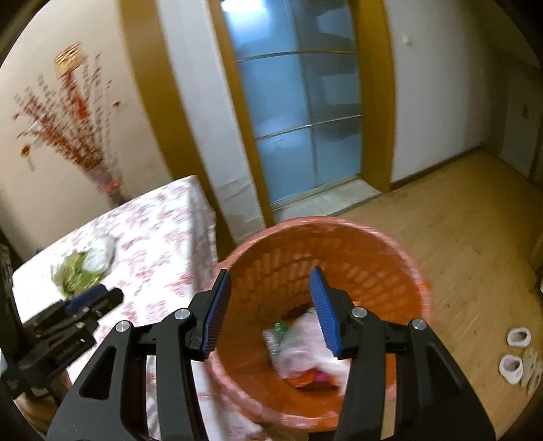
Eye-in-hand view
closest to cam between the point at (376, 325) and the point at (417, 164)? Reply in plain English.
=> Looks like the point at (376, 325).
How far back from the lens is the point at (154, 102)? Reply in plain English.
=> The camera is 25.8 inches from the point at (154, 102).
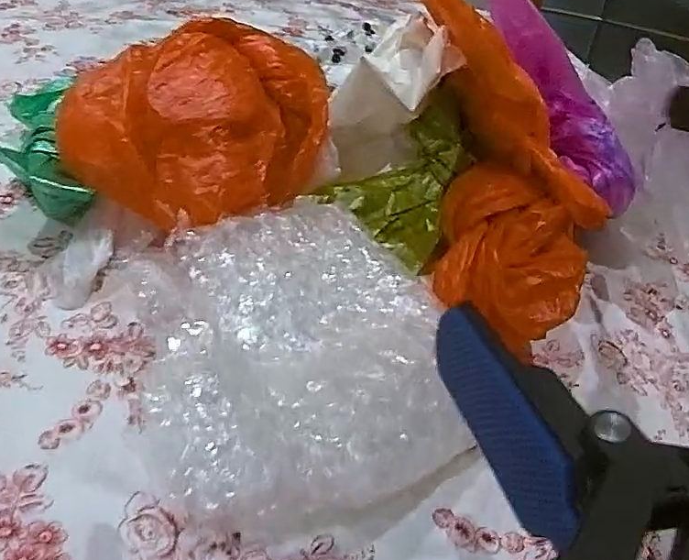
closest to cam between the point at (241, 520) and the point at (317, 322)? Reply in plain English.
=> Looks like the point at (241, 520).
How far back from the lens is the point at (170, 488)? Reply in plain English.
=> The camera is 6.2 inches from the point at (170, 488).
